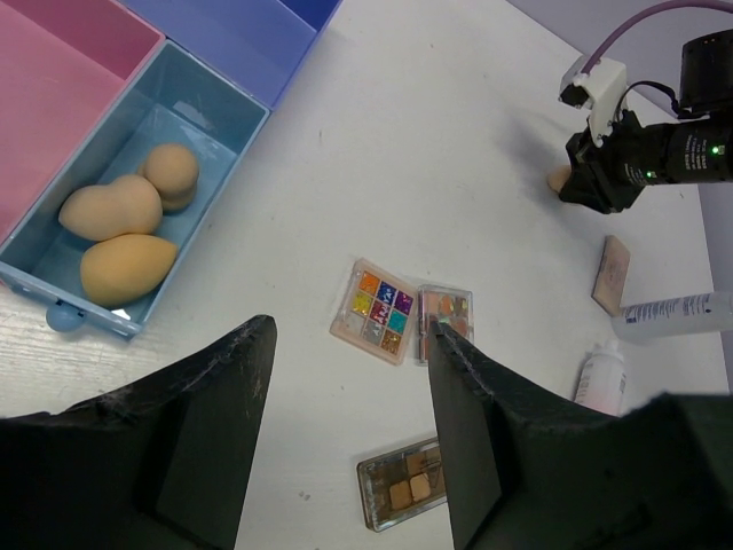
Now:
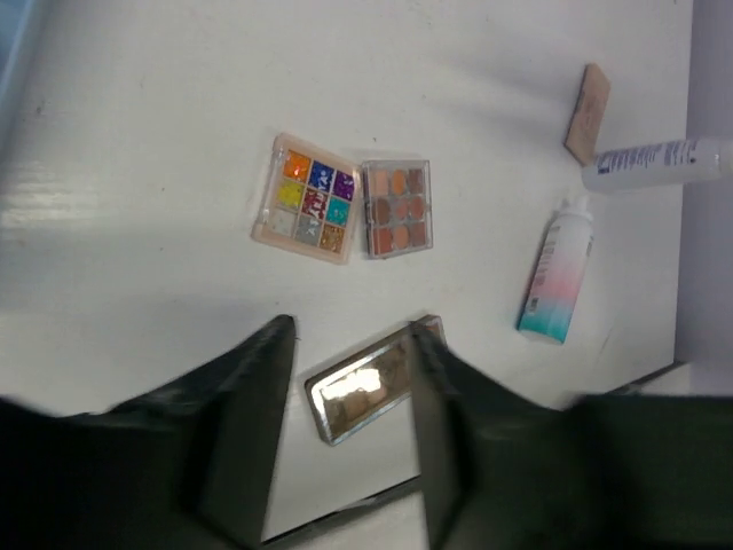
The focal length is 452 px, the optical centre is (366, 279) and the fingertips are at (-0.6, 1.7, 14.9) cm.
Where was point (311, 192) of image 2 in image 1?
[378, 304]
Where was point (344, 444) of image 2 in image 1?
[387, 532]
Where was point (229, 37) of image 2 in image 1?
[331, 194]
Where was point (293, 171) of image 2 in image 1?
[366, 286]
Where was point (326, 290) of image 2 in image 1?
[384, 387]
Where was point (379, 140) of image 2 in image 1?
[432, 273]
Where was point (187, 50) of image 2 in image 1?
[304, 200]
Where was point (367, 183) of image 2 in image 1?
[421, 303]
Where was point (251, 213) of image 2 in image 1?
[332, 313]
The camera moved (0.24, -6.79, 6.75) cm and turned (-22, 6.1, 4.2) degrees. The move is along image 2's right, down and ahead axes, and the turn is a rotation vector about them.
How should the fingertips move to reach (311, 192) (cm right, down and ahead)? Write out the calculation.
In image 1: (378, 304)
Lens distortion: small
Without the rotation = (378, 304) rotated by (22, -6.1, -4.2) degrees = (324, 125)
Parallax in y = 125 - 192 = -67 px
Pixels from centre = 125 - 279 = -154 px
Depth = (focal length × move down - pixels from centre × move ahead) / parallax = (452 × (-6.79) - (-154) × 6.75) / (-67) = (-3069.08 - (-1039.5)) / (-67) = -2029.58 / (-67) = 30.3 cm
Right of the camera = (x - centre x) × depth / focal length = (311 - 366) × 30.3 / 452 = -3.7 cm
Down from the camera = (y - centre y) × depth / focal length = (192 - 279) × 30.3 / 452 = -5.8 cm
Offset = (right, down, depth) - fingertips = (-3.7, -5.8, 30.3) - (-0.6, 1.7, 14.9) = (-3.1, -7.5, 15.4) cm
Would the fingertips close on that exact spot? no
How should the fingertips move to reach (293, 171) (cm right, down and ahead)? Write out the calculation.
In image 1: (366, 286)
Lens distortion: small
Without the rotation = (366, 286) rotated by (22, -6.1, -4.2) degrees = (309, 106)
Parallax in y = 106 - 171 = -65 px
Pixels from centre = 106 - 279 = -173 px
Depth = (focal length × move down - pixels from centre × move ahead) / parallax = (452 × (-6.79) - (-173) × 6.75) / (-65) = (-3069.08 - (-1167.75)) / (-65) = -1901.33 / (-65) = 29.3 cm
Right of the camera = (x - centre x) × depth / focal length = (293 - 366) × 29.3 / 452 = -4.7 cm
Down from the camera = (y - centre y) × depth / focal length = (171 - 279) × 29.3 / 452 = -7.0 cm
Offset = (right, down, depth) - fingertips = (-4.7, -7.0, 29.3) - (-0.6, 1.7, 14.9) = (-4.1, -8.7, 14.4) cm
Would the fingertips close on that exact spot? no
